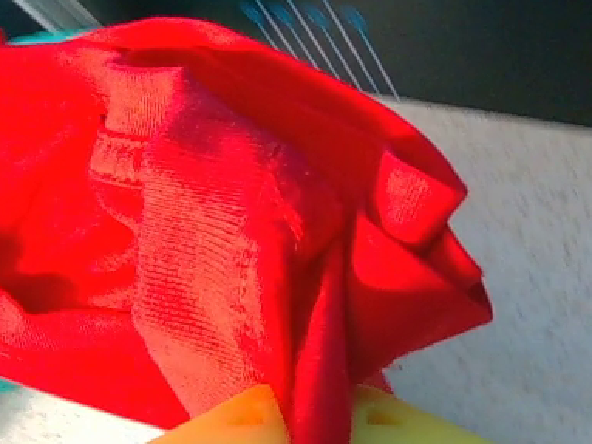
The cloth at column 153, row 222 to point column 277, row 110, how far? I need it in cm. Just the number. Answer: 3.1
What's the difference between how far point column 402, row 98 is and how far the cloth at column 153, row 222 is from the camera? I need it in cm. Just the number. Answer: 36.8
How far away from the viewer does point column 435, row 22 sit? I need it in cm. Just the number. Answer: 37.0
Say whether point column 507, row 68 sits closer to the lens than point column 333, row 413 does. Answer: no
